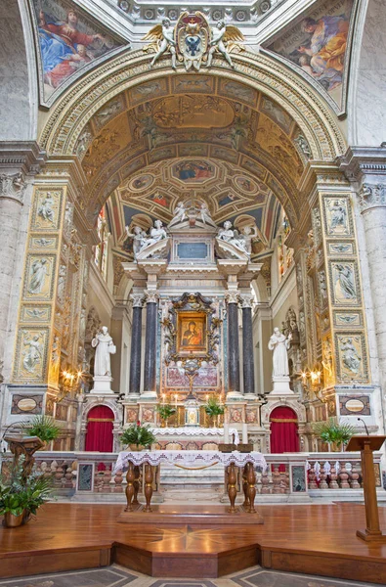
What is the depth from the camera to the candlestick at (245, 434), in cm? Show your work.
Edges: (244, 422), (245, 444)
Physical size across the view ≈ 38.0 cm
Size in pixels = √((245 - 244)² + (444 - 422)²) = 22 px
Focal length ≈ 480 px
Distance from the camera = focal length · physical size / size in pixels = 480 · 38.0 / 22 = 829.1 cm
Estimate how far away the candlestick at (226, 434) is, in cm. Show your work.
Edges: (225, 422), (226, 444)
Physical size across the view ≈ 36.5 cm
Size in pixels = √((226 - 225)² + (444 - 422)²) = 22 px
Distance from the camera = focal length · physical size / size in pixels = 480 · 36.5 / 22 = 796.4 cm
